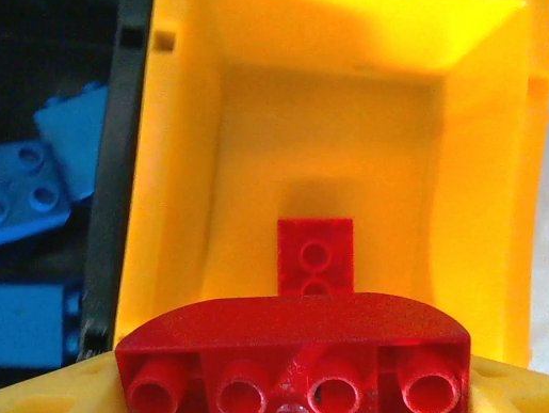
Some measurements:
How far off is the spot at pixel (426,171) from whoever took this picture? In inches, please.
approx. 8 inches

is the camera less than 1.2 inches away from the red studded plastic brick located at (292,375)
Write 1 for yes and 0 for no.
0

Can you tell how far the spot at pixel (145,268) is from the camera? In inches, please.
approx. 5 inches

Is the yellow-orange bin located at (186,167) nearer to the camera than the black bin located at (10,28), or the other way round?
the yellow-orange bin

